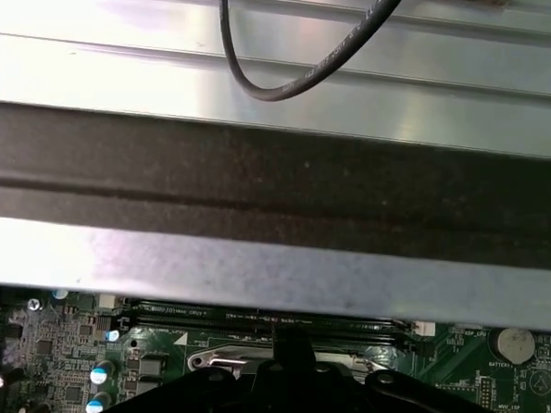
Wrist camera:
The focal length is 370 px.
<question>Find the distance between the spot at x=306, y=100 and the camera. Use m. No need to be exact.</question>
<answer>Looks like 0.23 meters.</answer>
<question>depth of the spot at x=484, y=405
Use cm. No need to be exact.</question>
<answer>Depth: 19 centimeters.</answer>
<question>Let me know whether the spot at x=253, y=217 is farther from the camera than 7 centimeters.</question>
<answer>no</answer>
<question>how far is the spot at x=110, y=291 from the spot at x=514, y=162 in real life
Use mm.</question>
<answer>Somewhere around 46 millimeters.</answer>
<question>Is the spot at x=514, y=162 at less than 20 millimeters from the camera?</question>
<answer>no</answer>
